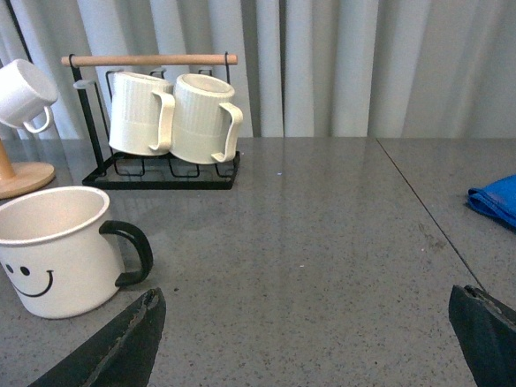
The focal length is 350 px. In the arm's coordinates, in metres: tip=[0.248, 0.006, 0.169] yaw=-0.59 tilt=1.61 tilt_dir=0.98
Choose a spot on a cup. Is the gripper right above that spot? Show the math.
Cup: pixel (52, 238)
Going straight down, the gripper lands: below the image
Offset right in the image: about -0.171 m
Offset up in the image: about 0.144 m
Image right, in the arm's axes = (cos(yaw), sin(yaw)) = (cos(-0.59), sin(-0.59)) = (0.831, -0.556)
Image up, in the arm's axes = (-sin(yaw), cos(yaw)) = (0.556, 0.831)
Move = offset right * image right + offset up * image up = -0.171 * (0.831, -0.556) + 0.144 * (0.556, 0.831) = (-0.062, 0.215) m
Goal = tip + move = (0.248, 0.006) + (-0.062, 0.215) = (0.186, 0.221) m
Length of the move = sqrt((-0.062)^2 + 0.215^2) = 0.224 m
Lined up (within 0.02 m)? 0.224 >= 0.02, so no
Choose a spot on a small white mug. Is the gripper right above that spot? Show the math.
Small white mug: pixel (142, 99)
Going straight down, the gripper lands: below the image
Offset right in the image: about -0.171 m
Offset up in the image: about 0.394 m
Image right, in the arm's axes = (cos(yaw), sin(yaw)) = (cos(-0.59), sin(-0.59)) = (0.831, -0.556)
Image up, in the arm's axes = (-sin(yaw), cos(yaw)) = (0.556, 0.831)
Move = offset right * image right + offset up * image up = -0.171 * (0.831, -0.556) + 0.394 * (0.556, 0.831) = (0.077, 0.422) m
Goal = tip + move = (0.248, 0.006) + (0.077, 0.422) = (0.325, 0.428) m
Length of the move = sqrt(0.077^2 + 0.422^2) = 0.429 m
Lined up (within 0.02 m)? 0.429 >= 0.02, so no
